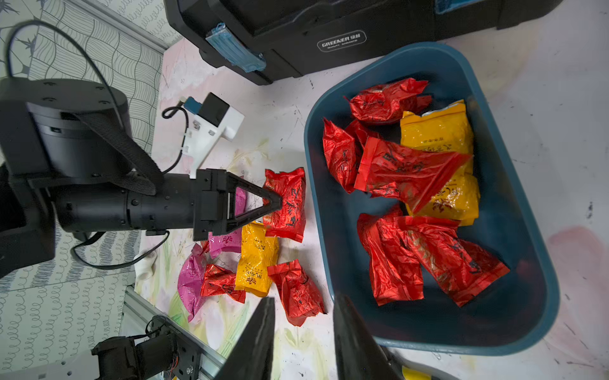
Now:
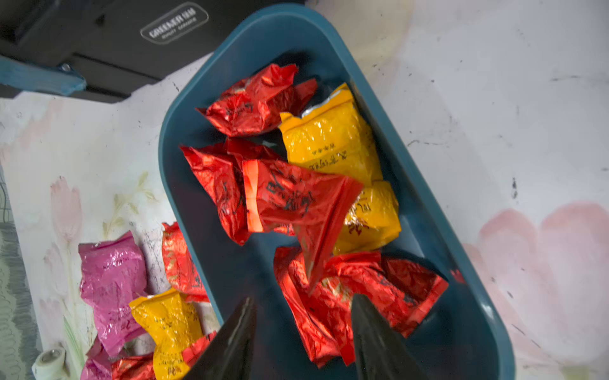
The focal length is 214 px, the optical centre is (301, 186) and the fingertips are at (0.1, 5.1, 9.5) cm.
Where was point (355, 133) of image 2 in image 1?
[462, 134]
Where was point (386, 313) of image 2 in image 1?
[450, 274]
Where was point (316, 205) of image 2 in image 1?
[429, 166]
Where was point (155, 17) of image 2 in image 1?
[333, 35]
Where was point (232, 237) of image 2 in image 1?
[344, 186]
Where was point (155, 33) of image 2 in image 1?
[325, 44]
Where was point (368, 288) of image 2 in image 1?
[440, 251]
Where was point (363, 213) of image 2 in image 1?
[449, 195]
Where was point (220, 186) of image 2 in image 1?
[340, 152]
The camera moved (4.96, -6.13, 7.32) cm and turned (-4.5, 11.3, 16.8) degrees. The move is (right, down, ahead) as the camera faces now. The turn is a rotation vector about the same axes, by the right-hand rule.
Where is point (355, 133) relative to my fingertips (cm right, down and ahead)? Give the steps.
Match in image 1: (462, 134)
Lens distortion: small
With the camera's turn undone = (462, 134) rotated by (4.5, -11.3, -16.8) degrees = (386, 87)
Parallax in y = 87 - 133 = -46 px
Pixels from centre = 87 - 186 = -99 px
Depth = (focal length * move down - pixels from centre * move ahead) / parallax = (214 * (-6.13) - (-99) * 7.32) / (-46) = (-1311.82 - (-724.68)) / (-46) = -587.14 / (-46) = 12.8 cm
Right of the camera ~ 3.2 cm
Down from the camera ~ -2.9 cm
Offset = (right, down, depth) - fingertips = (3.2, -2.9, 12.8) - (0.1, 5.1, 9.5) = (3.1, -8.0, 3.3) cm
Between the fingers? no
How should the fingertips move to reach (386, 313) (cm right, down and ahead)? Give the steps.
Match in image 1: (450, 274)
Lens distortion: small
With the camera's turn undone = (450, 274) rotated by (4.5, -11.3, -16.8) degrees = (406, 212)
Parallax in y = 212 - 313 = -101 px
Pixels from centre = 212 - 186 = 26 px
Depth = (focal length * move down - pixels from centre * move ahead) / parallax = (214 * (-6.13) - 26 * 7.32) / (-101) = (-1311.82 - 190.32) / (-101) = -1502.14 / (-101) = 14.9 cm
Right of the camera ~ 6.0 cm
Down from the camera ~ 8.3 cm
Offset = (right, down, depth) - fingertips = (6.0, 8.3, 14.9) - (0.1, 5.1, 9.5) = (5.9, 3.2, 5.4) cm
Between the fingers? no
